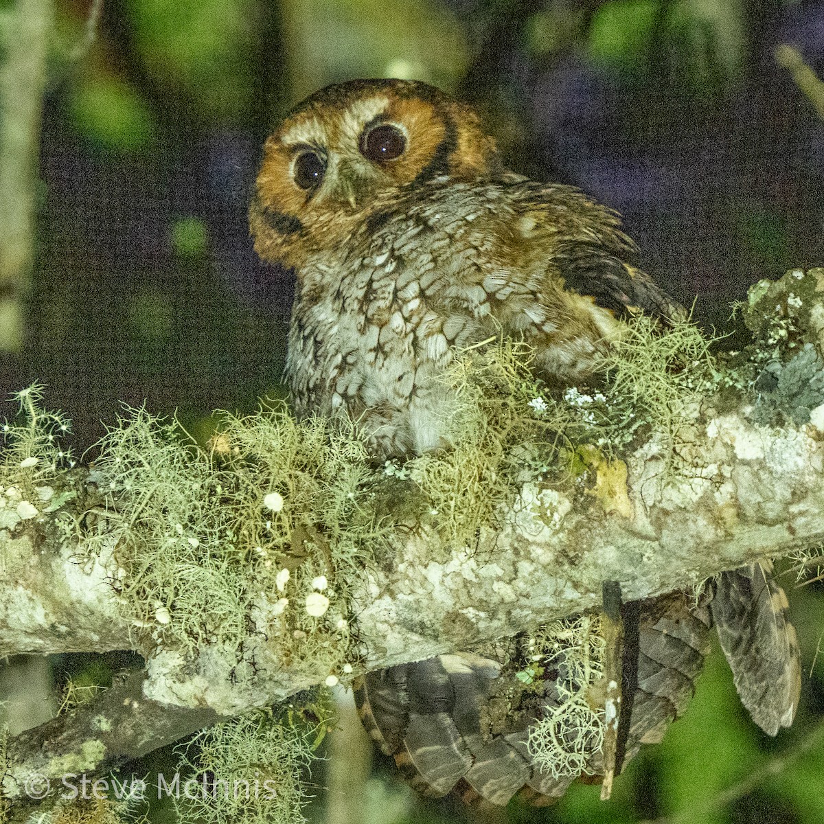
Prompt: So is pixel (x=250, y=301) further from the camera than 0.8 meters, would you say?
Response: no

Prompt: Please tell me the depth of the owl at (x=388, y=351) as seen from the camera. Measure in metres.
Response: 0.347 meters

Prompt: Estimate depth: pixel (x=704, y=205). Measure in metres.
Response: 0.357 meters

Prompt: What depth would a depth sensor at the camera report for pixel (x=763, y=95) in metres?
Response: 0.352 meters

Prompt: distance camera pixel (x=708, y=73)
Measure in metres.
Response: 0.358 meters

